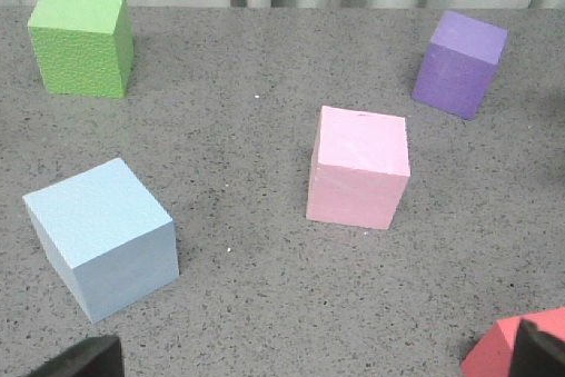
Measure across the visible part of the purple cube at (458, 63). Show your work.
True size ≈ 5.9 cm
Endpoints: (426, 52), (491, 76)
Apparent size = sqrt((491 - 426)^2 + (76 - 52)^2) = 69 px
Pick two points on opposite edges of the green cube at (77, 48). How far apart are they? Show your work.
True size ≈ 7.8 cm
Endpoints: (33, 48), (132, 48)
Apparent size = 132 - 33 = 99 px
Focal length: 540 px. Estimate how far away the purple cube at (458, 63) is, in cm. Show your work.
Distance = focal length * true size / apparent size = 540 * 5.9 / 69 = 46.2 cm
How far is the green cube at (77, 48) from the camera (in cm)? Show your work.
Distance = focal length * true size / apparent size = 540 * 7.8 / 99 = 42.5 cm
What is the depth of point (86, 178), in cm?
32.2
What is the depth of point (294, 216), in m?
0.40
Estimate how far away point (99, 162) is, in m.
0.41
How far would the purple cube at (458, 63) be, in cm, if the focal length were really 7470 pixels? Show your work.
Distance = focal length * true size / apparent size = 7470 * 5.9 / 69 = 638.7 cm
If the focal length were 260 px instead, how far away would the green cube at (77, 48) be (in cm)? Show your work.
Distance = focal length * true size / apparent size = 260 * 7.8 / 99 = 20.5 cm
